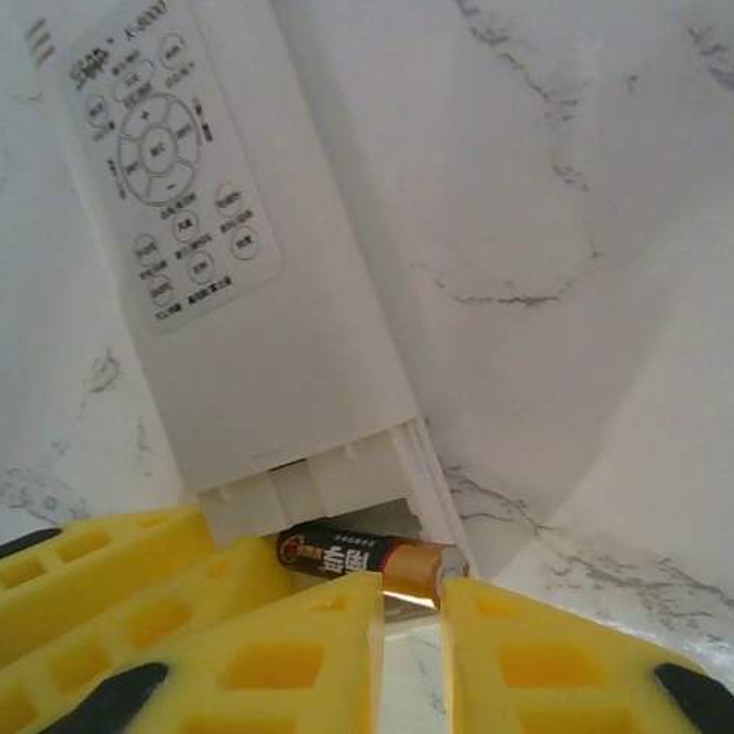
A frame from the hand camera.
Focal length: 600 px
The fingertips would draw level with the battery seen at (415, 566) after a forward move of 7 mm.
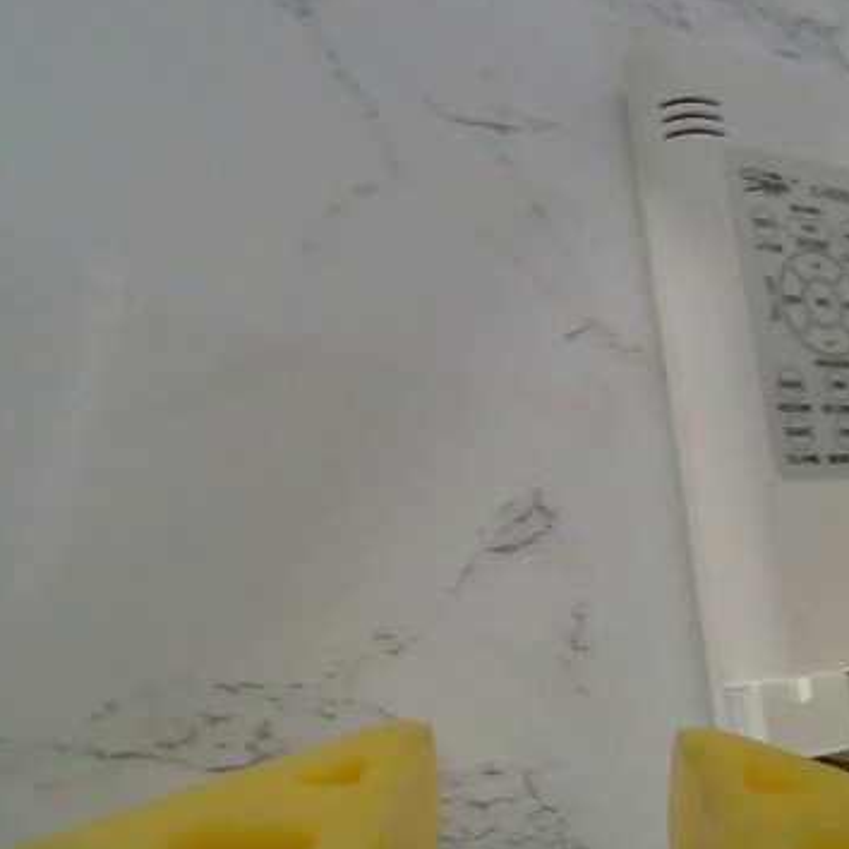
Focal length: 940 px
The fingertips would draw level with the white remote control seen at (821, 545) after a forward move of 64 mm.
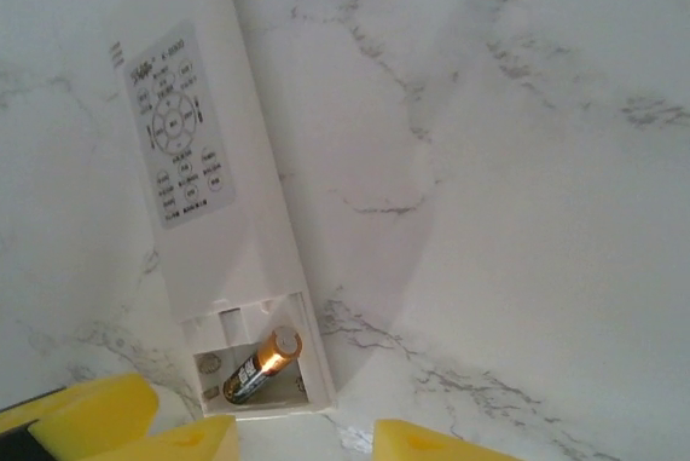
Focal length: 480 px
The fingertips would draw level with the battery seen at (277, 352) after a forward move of 50 mm.
